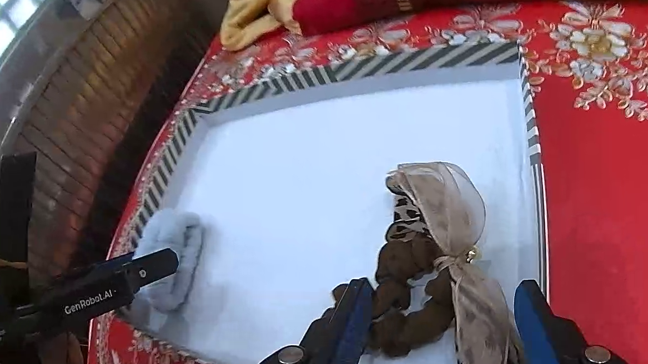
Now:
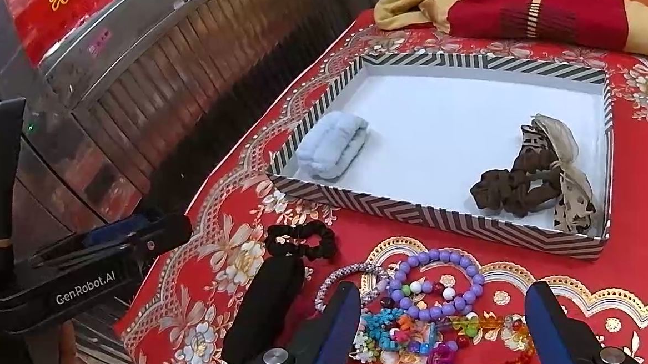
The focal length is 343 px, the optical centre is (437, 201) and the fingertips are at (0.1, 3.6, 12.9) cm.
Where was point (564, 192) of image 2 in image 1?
[461, 326]
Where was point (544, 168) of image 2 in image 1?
[426, 270]
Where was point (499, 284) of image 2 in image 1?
out of view
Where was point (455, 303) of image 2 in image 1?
out of view
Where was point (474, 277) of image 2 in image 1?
out of view
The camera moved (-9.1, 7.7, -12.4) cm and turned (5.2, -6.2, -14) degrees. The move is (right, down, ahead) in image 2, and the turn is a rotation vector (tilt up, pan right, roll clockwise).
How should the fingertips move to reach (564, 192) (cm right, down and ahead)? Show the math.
In image 1: (461, 326)
Lens distortion: small
Without the rotation = (461, 326) rotated by (-5.2, 6.2, 14) degrees = (463, 370)
Shift in y = 370 − 192 = 178 px
Pixels from centre = 370 − 201 = 169 px
Depth = (focal length × move down − pixels from centre × move ahead) ÷ shift = (343 × 7.7 − 169 × (-12.4)) ÷ 178 = (2641.1 − (-2095.6)) ÷ 178 = 4736.7 ÷ 178 = 26.6 cm
Right of the camera ≈ 10.4 cm
Down from the camera ≈ -0.7 cm
From the fingertips = (right, down, depth) − fingertips = (10.4, -0.7, 26.6) − (0.1, 3.6, 12.9) = (10.3, -4.3, 13.7) cm
Would the fingertips close on that exact spot? no
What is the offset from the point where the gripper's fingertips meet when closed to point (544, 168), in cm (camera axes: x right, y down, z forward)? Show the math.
In image 1: (426, 270)
Lens distortion: small
Without the rotation = (426, 270) rotated by (-5.2, 6.2, 14) degrees = (442, 302)
Shift in y = 302 − 168 = 134 px
Pixels from centre = 302 − 201 = 101 px
Depth = (focal length × move down − pixels from centre × move ahead) ÷ shift = (343 × 7.7 − 101 × (-12.4)) ÷ 134 = (2641.1 − (-1252.4)) ÷ 134 = 3893.5 ÷ 134 = 29.1 cm
Right of the camera ≈ 9.5 cm
Down from the camera ≈ -2.9 cm
From the fingertips = (right, down, depth) − fingertips = (9.5, -2.9, 29.1) − (0.1, 3.6, 12.9) = (9.4, -6.5, 16.2) cm
Would the fingertips close on that exact spot? no
